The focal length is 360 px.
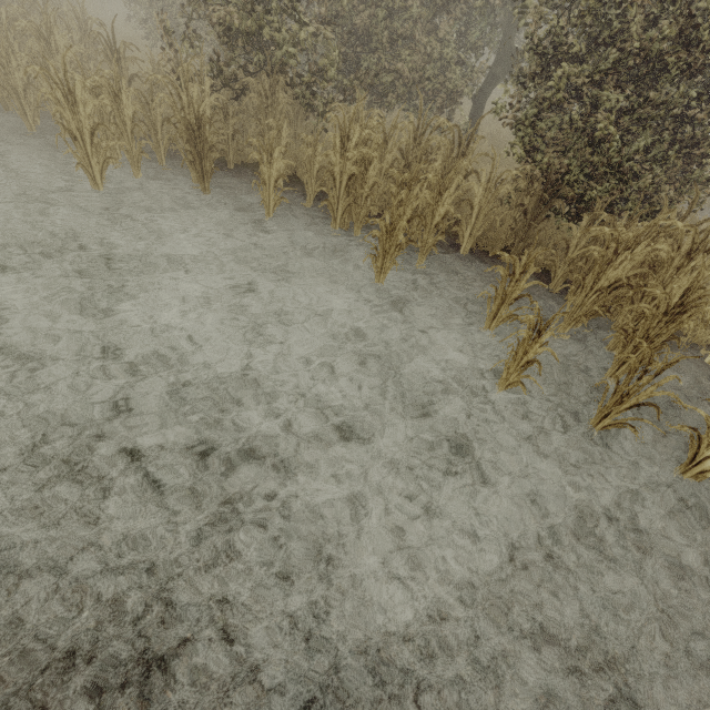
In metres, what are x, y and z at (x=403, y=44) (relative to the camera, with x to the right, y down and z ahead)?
(1.26, -8.07, 9.23)

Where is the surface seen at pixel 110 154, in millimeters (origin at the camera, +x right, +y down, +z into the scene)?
(-4716, -3860, 6844)

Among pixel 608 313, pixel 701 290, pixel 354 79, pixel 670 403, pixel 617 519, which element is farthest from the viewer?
pixel 354 79

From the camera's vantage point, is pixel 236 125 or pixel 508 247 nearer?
pixel 508 247

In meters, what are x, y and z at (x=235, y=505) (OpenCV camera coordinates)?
(-0.95, 1.19, 2.82)

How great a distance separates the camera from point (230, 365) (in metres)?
3.84

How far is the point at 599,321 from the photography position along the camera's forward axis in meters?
5.63

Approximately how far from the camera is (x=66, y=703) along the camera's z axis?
6.36ft

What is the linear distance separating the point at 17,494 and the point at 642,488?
5431 mm

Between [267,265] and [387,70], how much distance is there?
695 cm

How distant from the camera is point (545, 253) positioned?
6.81m

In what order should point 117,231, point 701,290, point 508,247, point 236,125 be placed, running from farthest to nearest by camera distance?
point 236,125 → point 508,247 → point 117,231 → point 701,290

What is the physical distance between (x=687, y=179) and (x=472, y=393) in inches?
231

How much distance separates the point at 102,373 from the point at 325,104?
7.99m

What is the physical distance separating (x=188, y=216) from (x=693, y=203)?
7401 millimetres

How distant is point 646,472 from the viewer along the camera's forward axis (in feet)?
12.0

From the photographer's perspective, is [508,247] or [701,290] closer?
[701,290]

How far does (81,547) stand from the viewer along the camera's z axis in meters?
2.46

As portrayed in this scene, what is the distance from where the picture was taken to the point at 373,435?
3.48 metres

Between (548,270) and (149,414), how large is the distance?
22.3ft

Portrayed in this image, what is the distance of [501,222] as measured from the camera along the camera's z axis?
7086mm

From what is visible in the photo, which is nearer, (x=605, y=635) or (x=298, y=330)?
(x=605, y=635)

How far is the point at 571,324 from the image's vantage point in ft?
16.3
